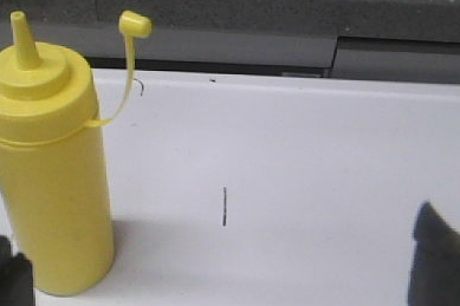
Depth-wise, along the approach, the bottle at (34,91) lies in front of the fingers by 0.173 m.
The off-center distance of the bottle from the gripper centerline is 0.088 m left.
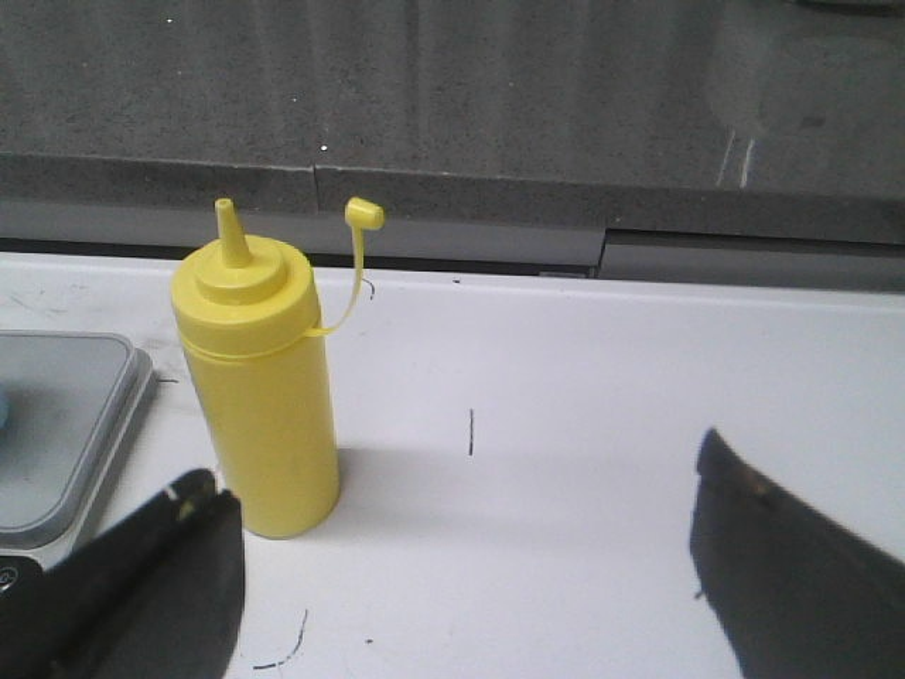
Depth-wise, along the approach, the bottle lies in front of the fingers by 0.174 m.
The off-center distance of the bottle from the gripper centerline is 0.088 m left.
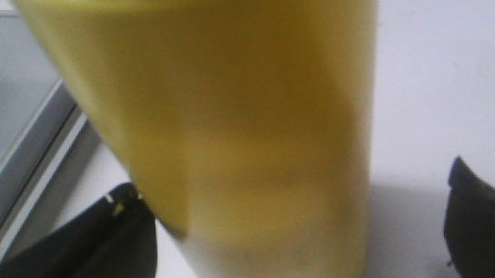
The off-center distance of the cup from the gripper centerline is 0.013 m left.
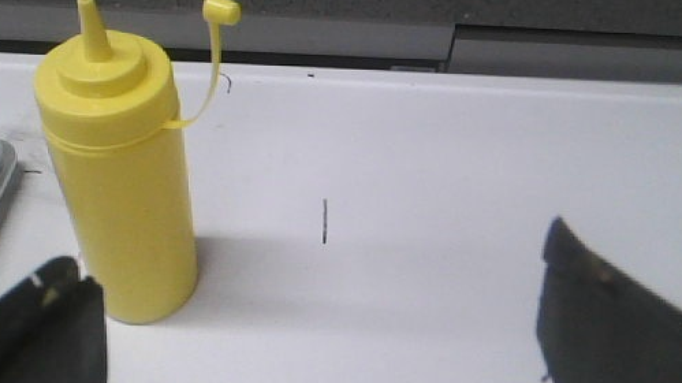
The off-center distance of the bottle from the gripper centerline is 0.088 m left.
